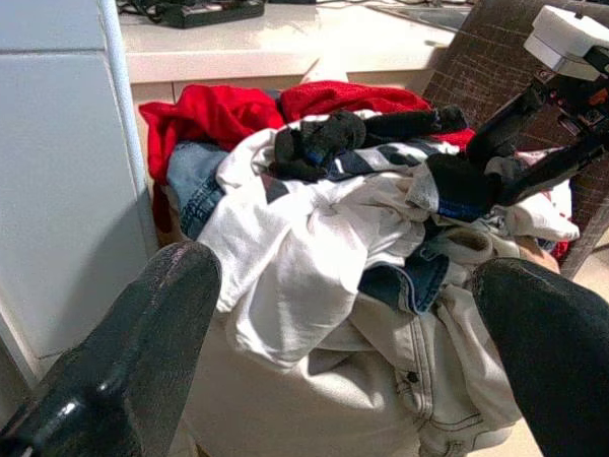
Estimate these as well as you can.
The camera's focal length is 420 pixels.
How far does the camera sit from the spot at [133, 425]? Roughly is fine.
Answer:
From where the picture was taken, the spot at [133, 425] is about 6 centimetres away.
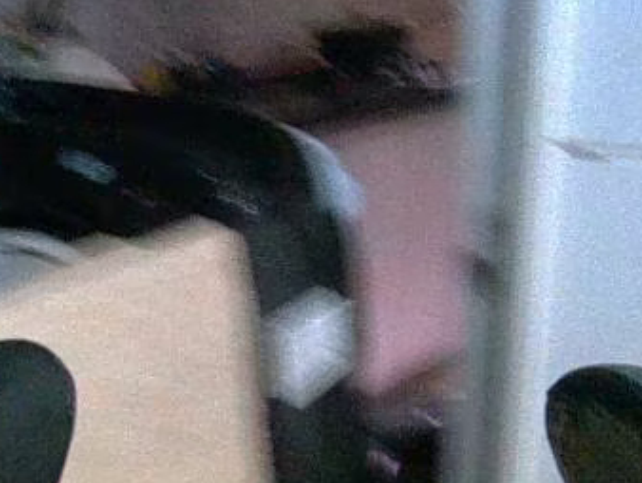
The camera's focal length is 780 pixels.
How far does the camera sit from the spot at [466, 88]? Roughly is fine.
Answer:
From where the picture was taken, the spot at [466, 88] is about 49 centimetres away.
